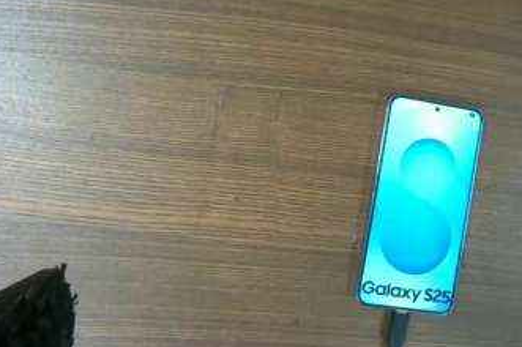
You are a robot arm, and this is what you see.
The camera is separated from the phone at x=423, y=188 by 36 centimeters.
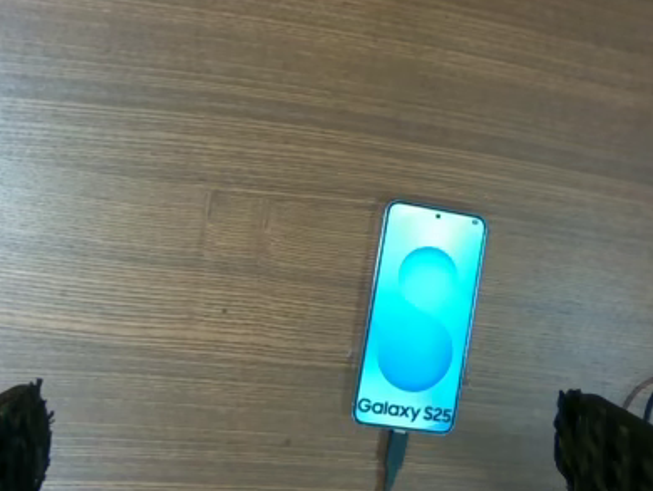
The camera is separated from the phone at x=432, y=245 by 36 centimeters.
